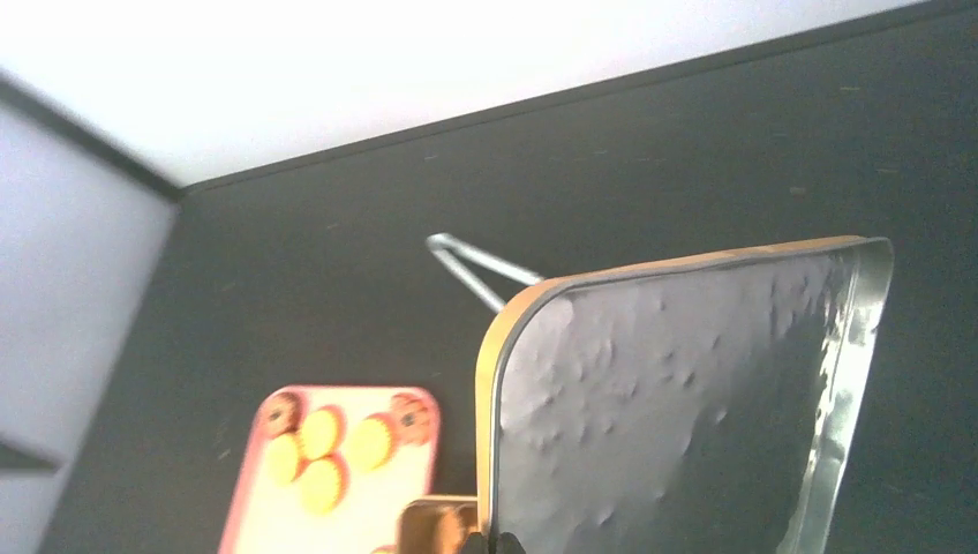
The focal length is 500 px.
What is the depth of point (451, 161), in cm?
58.8
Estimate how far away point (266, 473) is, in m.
0.503
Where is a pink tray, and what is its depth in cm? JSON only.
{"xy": [270, 528], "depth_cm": 47.5}
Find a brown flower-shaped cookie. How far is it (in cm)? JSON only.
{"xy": [408, 409], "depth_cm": 45.6}
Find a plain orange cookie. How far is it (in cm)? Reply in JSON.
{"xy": [324, 476], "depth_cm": 46.2}
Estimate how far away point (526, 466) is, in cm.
11.8
